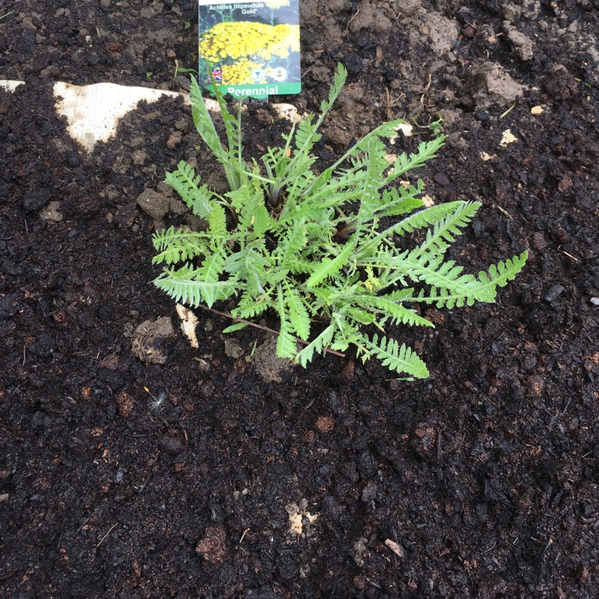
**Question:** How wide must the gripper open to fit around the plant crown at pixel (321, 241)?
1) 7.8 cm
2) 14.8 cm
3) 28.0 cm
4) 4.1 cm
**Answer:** 3

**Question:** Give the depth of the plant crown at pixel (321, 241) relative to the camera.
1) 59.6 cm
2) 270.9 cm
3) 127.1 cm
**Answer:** 1

